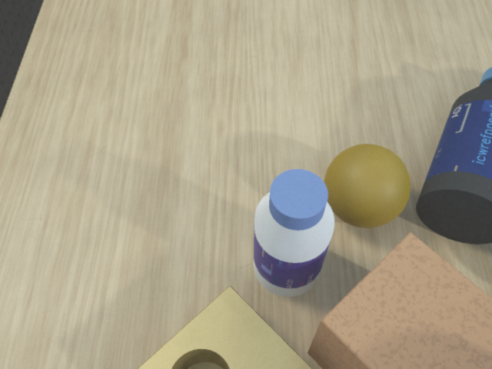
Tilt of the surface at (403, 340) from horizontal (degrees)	0
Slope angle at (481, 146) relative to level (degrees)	12
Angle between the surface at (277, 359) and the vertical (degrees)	90
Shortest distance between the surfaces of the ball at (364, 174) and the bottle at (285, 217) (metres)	0.019
